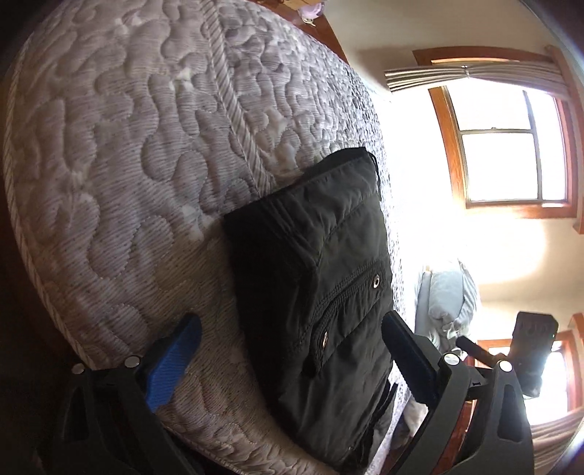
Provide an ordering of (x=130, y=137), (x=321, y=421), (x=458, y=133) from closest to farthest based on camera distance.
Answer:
(x=130, y=137), (x=321, y=421), (x=458, y=133)

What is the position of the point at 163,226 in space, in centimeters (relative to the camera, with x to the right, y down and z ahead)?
(-5.8, -0.9, 8.9)

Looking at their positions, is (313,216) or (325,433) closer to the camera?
(313,216)

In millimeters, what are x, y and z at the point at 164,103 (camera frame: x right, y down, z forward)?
(-66, -75, 84)

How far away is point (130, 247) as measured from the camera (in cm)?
7.5

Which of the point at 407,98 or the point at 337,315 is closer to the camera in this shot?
the point at 337,315

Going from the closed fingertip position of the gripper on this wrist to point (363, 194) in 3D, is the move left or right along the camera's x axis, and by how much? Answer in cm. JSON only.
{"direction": "right", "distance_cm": 5.7}

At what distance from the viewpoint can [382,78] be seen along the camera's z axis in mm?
1423

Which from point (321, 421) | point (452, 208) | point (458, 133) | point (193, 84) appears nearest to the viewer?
point (193, 84)

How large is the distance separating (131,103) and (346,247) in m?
0.159

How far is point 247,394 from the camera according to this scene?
121mm

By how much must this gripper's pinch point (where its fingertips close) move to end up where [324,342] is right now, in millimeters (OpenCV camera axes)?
(22, 28, 5)

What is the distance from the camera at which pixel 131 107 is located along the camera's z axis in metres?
0.069

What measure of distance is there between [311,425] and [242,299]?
4.52 inches

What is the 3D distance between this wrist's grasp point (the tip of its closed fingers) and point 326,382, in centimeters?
7.2

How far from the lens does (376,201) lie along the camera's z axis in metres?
0.187

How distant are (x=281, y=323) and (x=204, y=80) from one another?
0.151m

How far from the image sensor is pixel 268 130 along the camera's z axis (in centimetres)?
15.0

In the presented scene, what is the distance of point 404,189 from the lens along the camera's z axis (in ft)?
3.301

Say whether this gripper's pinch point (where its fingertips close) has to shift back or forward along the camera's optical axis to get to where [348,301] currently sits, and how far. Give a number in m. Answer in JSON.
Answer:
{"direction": "forward", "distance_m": 0.033}

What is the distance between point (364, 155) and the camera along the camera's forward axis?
0.168 meters

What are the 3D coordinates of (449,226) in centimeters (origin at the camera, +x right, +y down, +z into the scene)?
(158.0, -20.2, 181.4)

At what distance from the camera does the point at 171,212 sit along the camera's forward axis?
0.092 meters

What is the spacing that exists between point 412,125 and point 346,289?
6.884ft

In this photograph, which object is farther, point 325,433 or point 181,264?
point 325,433

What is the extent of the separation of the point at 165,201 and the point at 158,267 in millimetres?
30
